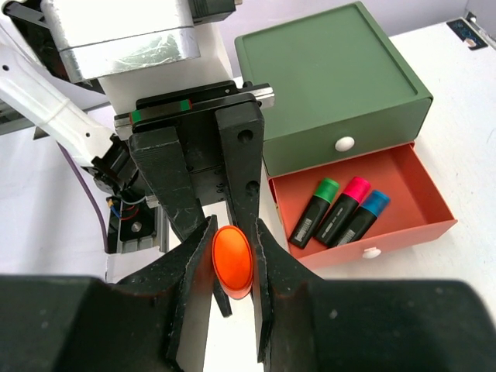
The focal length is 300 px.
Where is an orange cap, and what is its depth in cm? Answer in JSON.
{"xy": [231, 252], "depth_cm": 11.8}
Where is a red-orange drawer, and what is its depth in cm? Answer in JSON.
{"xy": [417, 216], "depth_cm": 39.5}
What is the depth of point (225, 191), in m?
0.19
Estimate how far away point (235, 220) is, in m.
0.17
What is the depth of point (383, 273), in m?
0.44
